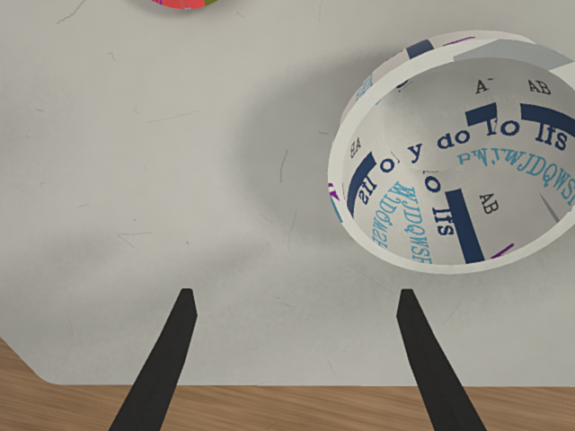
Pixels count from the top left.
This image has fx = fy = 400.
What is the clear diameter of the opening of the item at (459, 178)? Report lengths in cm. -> approx. 7.8 centimetres
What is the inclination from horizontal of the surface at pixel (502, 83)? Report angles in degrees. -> approx. 50 degrees
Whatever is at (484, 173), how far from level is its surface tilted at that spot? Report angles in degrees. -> approx. 53 degrees
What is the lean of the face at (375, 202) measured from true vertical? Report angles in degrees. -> approx. 18 degrees
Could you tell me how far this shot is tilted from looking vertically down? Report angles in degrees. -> approx. 37 degrees
